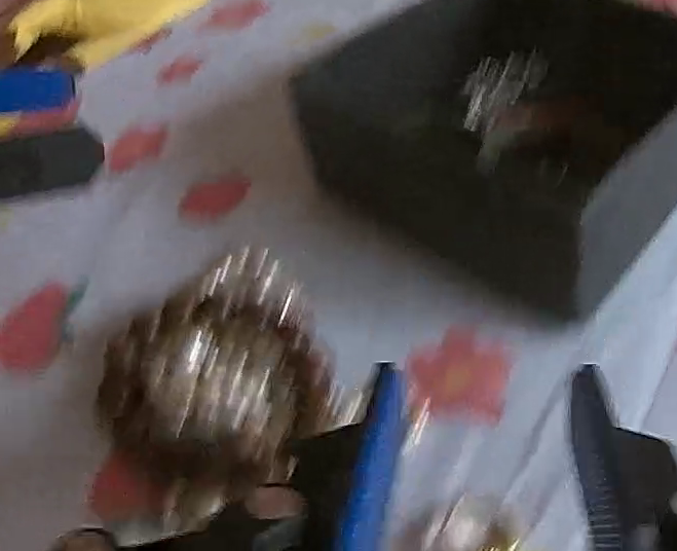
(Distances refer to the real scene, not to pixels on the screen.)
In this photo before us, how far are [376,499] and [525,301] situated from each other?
4.62 inches

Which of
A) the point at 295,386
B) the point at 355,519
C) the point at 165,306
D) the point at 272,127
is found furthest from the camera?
the point at 272,127

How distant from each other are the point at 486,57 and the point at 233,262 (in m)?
0.156

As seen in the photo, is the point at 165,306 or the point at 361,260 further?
the point at 361,260

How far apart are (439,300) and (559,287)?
0.048 metres

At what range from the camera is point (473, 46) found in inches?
11.02

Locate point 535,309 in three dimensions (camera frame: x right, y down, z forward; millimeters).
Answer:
(62, 11, 193)

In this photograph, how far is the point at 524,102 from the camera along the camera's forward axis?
0.810 feet

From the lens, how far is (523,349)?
191mm

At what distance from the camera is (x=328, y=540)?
0.261 feet

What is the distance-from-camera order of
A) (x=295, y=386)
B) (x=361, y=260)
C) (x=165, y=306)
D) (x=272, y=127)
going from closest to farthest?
1. (x=295, y=386)
2. (x=165, y=306)
3. (x=361, y=260)
4. (x=272, y=127)

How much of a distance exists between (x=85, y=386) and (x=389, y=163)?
13.7cm

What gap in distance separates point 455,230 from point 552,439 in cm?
7.2

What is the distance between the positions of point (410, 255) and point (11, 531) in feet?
0.580

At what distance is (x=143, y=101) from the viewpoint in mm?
360

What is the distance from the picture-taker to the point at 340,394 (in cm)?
19.5

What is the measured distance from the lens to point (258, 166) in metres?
0.287

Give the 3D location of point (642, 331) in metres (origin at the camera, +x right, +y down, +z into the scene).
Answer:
(0.095, 0.019, 0.184)

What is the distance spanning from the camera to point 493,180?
0.165 m

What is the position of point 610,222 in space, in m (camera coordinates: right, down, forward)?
(0.075, -0.014, 0.163)

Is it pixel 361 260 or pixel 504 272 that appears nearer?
pixel 504 272

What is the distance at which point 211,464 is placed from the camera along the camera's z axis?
177 mm
